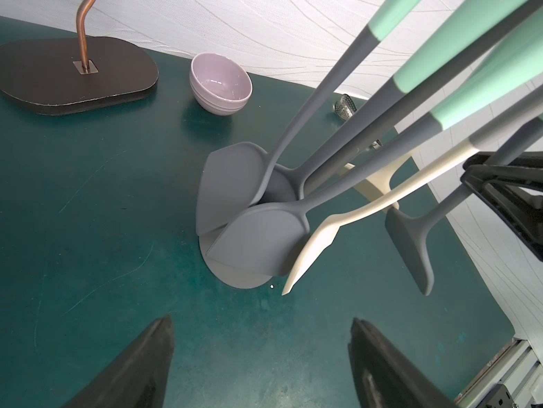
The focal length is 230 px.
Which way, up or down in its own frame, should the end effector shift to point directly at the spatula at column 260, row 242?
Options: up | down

down

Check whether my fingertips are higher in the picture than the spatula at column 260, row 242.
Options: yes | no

no

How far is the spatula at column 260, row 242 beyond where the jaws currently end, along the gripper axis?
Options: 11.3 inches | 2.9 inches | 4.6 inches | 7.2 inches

4.6 inches

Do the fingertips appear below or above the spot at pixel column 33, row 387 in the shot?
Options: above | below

above

